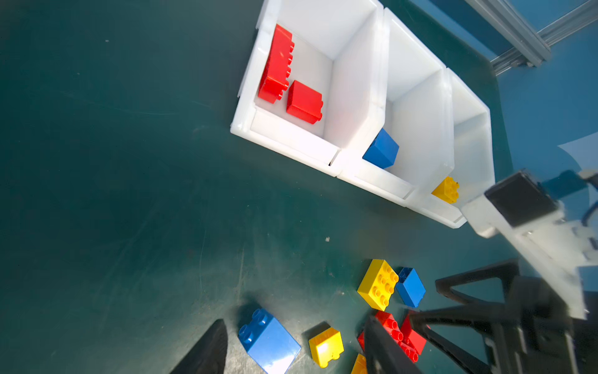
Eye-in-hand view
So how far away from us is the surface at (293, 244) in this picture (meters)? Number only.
0.224

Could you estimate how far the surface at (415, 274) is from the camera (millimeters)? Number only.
286

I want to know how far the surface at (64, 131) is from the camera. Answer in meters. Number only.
0.154

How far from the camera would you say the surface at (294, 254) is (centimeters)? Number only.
22.2

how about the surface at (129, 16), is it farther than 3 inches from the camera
yes

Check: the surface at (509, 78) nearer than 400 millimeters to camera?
no

